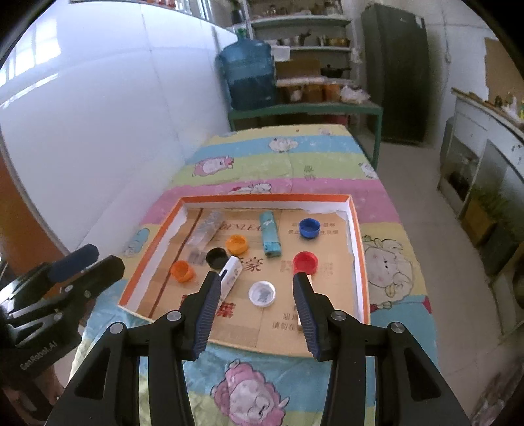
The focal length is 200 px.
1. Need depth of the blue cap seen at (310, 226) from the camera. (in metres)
0.293 m
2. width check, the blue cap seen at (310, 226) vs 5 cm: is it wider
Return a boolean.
false
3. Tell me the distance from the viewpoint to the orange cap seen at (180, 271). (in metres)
0.269 m
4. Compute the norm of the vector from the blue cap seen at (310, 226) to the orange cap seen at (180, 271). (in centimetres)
19.9 cm
